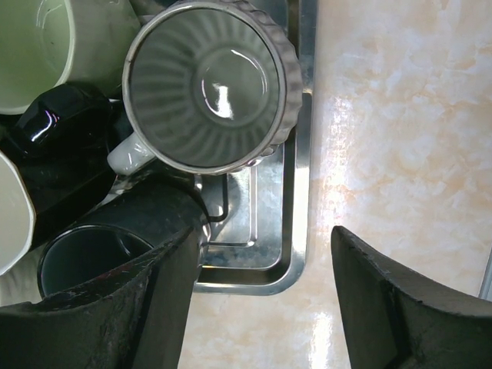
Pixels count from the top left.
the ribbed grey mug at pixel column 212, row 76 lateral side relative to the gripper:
left
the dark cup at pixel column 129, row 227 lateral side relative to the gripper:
left
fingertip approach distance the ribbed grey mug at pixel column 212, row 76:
13 cm
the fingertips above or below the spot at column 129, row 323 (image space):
above
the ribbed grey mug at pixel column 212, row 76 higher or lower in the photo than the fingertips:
higher
